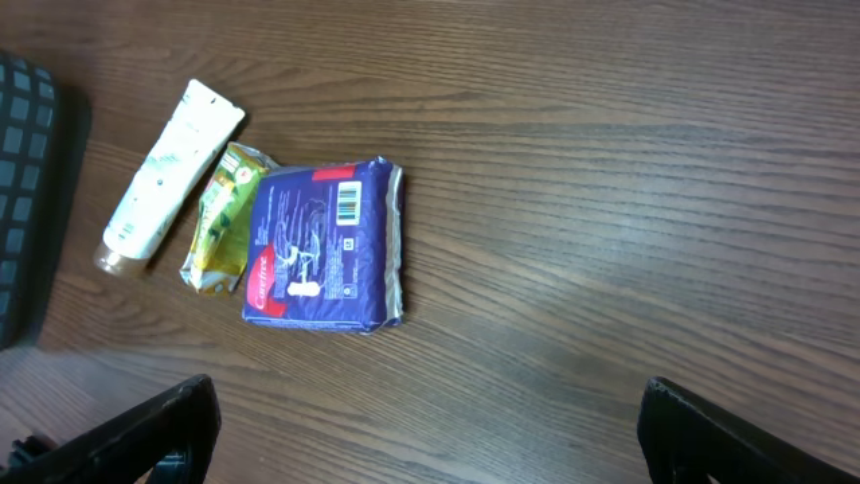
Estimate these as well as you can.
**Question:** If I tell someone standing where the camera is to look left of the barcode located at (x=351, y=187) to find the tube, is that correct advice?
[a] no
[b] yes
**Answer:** [b] yes

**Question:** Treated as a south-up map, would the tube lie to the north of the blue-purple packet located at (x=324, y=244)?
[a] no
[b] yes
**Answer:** [a] no

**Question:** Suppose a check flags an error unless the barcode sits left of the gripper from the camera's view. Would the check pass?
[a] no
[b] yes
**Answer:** [b] yes

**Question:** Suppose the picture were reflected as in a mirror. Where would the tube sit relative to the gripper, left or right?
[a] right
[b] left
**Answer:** [a] right

